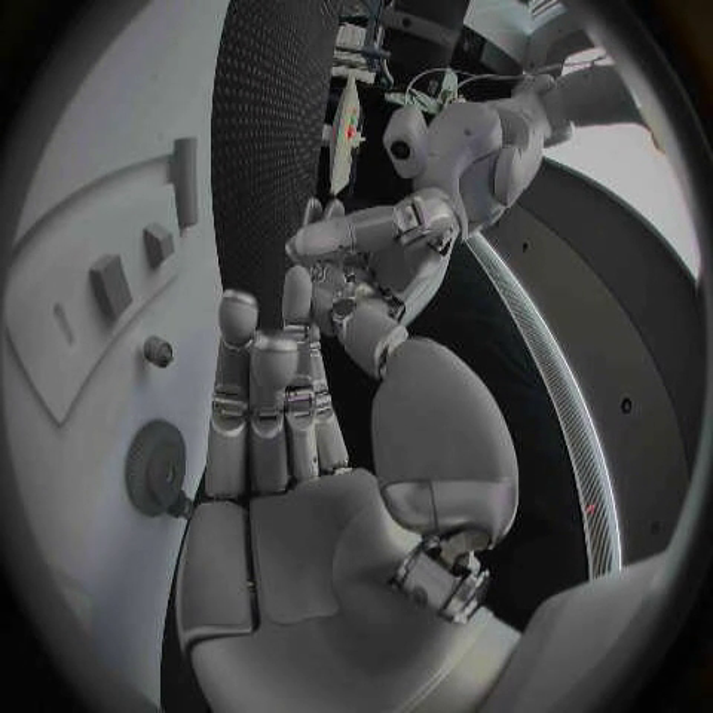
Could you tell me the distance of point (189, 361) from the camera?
0.468 ft

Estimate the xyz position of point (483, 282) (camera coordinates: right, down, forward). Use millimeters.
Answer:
(1351, -595, 1755)

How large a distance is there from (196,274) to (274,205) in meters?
0.176

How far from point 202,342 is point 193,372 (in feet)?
0.080

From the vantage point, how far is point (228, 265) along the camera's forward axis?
181 millimetres

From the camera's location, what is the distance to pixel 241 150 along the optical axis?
0.141m

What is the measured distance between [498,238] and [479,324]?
1126 mm

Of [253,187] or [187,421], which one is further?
[253,187]

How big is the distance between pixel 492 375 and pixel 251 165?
52.53 inches

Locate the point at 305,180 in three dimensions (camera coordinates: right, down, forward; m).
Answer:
(-0.100, -0.298, 0.359)

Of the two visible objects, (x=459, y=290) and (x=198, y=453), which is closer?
(x=198, y=453)

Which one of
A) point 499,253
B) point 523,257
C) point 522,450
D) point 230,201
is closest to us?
point 230,201

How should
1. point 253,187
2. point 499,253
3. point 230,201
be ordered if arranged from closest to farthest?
point 230,201 → point 253,187 → point 499,253

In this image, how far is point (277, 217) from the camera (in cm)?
27.8

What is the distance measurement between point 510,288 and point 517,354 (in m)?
0.745

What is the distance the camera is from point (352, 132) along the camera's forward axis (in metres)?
1.001

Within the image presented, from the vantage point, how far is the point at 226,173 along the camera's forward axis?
0.439 ft

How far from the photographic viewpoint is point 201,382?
165 mm

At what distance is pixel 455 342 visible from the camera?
1.123 meters

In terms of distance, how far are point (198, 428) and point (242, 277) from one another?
150 mm

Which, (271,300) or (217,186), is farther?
(271,300)

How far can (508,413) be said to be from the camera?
2.980 ft

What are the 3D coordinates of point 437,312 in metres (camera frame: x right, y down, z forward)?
(0.568, -0.227, 1.255)
